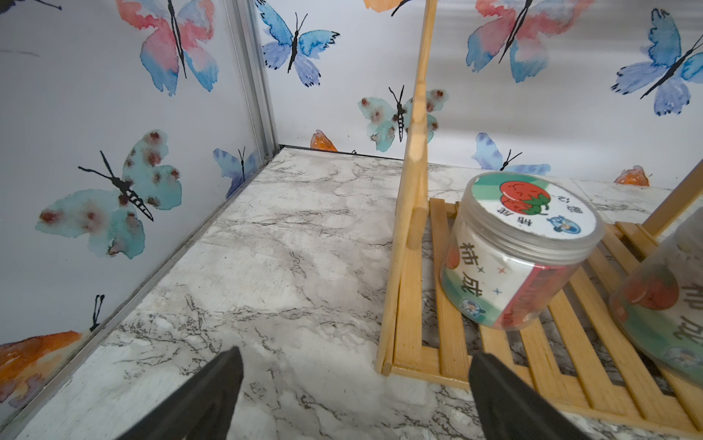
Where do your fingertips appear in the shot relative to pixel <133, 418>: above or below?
Above
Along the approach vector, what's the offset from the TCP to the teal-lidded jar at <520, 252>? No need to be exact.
62 millimetres
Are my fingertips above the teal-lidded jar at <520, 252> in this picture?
No
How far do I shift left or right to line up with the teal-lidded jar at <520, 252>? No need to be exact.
Right 99 millimetres
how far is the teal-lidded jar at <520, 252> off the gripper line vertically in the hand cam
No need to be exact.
Up 8 millimetres
